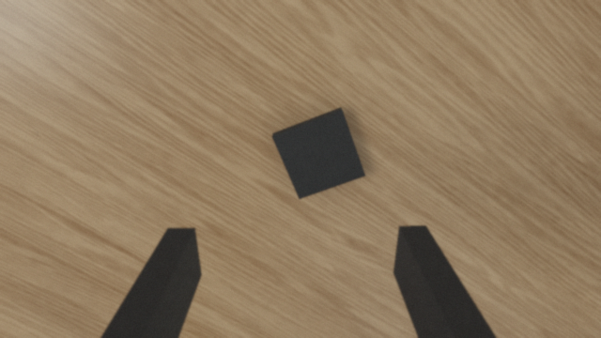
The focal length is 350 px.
How far is it from the fingertips to the tile?
roughly 12.2 cm
For alignment with the point at x=470, y=115, would you move the gripper left or right?
right
Determine, in the wrist camera frame, whether the TCP must shift up or down to point straight at the point at x=536, y=289.
down
Along the approach vector, what's the offset from the TCP to the point at x=58, y=216?
roughly 13.0 cm
Homework: given the wrist camera view, must the robot's hand move up or down to point directly at the point at x=470, y=115?
up
Left or right: where is the point at x=536, y=289 relative to the jaws?
right
how far left or right do the fingers have to go to be in line with the point at x=58, y=216
left by 17.3 cm
